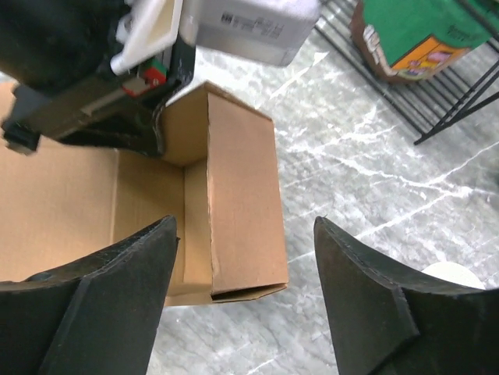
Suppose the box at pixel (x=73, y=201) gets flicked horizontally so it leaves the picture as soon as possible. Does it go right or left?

Left

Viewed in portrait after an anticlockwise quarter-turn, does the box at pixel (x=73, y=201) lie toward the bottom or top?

Bottom

